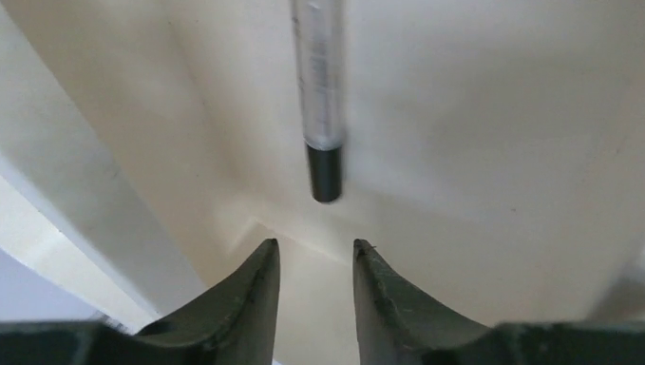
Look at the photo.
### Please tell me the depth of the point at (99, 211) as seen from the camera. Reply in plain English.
Somewhere near 11.1 centimeters.

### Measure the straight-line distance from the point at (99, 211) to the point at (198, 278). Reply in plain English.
Roughly 5.5 centimeters in a straight line.

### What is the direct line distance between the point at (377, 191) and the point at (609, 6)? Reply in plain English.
The distance is about 10.1 centimeters.

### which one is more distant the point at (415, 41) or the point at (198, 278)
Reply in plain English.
The point at (198, 278) is the farther one.

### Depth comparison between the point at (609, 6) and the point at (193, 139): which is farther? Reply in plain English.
The point at (193, 139) sits farther back.

